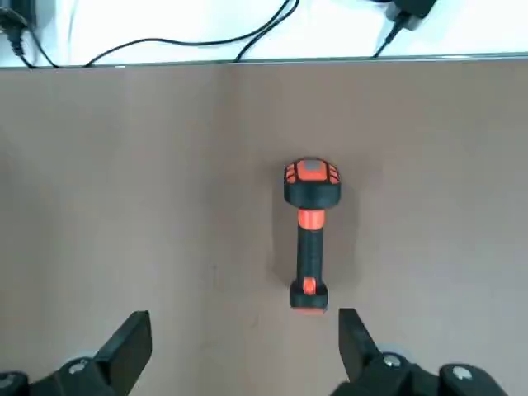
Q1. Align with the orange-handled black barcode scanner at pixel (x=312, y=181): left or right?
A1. Right

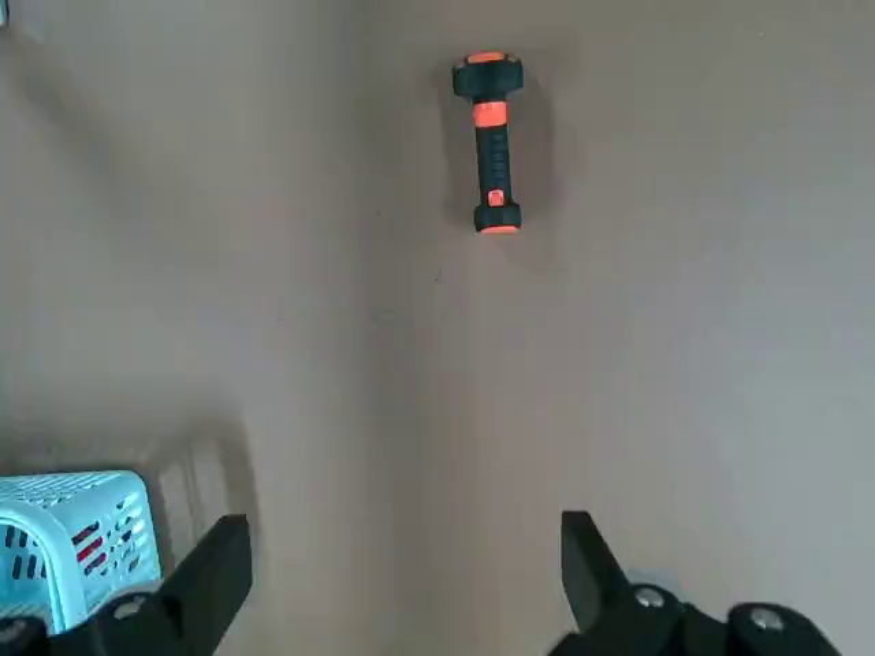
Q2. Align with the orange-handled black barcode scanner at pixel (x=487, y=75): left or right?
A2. Right

